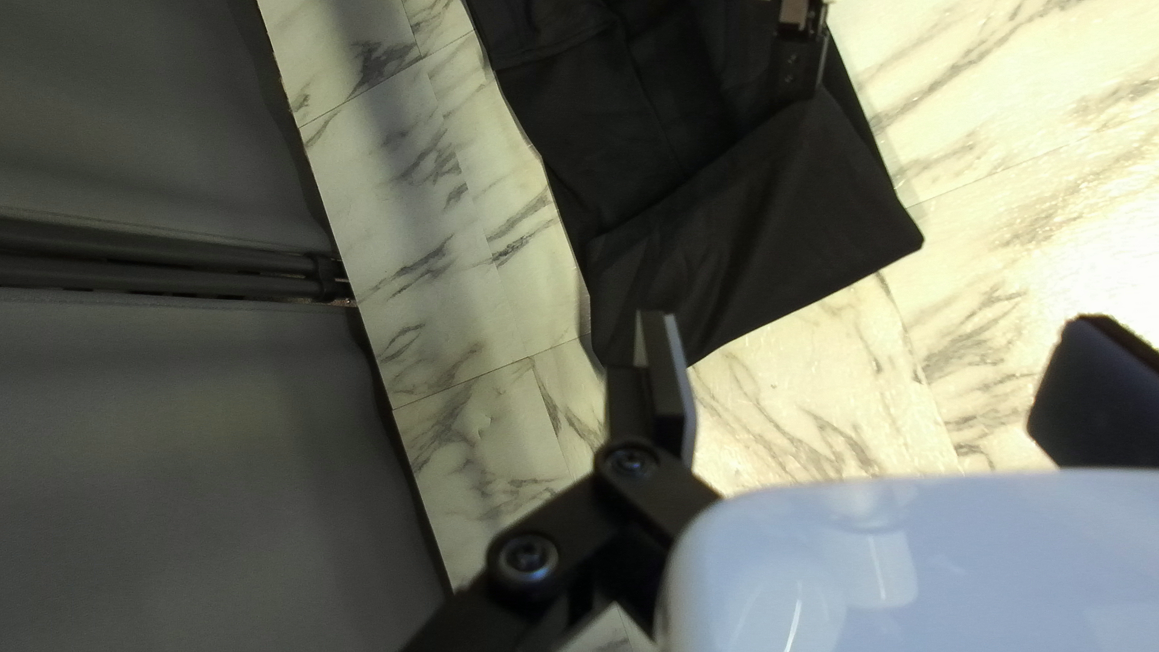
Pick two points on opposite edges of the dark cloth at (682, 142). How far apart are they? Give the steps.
Real size ≈ 25.7 cm
Opposite edges: (552, 191), (849, 81)
Size in pixels = √((849 − 552)² + (191 − 81)²) = 317 px
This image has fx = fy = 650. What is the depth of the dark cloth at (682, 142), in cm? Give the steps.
Distance from the camera = focal length × real size ÷ size in pixels = 650 × 25.7 ÷ 317 = 52.7 cm
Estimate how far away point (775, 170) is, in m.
0.520
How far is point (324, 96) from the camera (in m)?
0.667
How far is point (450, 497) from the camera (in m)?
0.635
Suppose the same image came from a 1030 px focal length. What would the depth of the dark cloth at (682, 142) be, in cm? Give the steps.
Distance from the camera = focal length × real size ÷ size in pixels = 1030 × 25.7 ÷ 317 = 83.5 cm
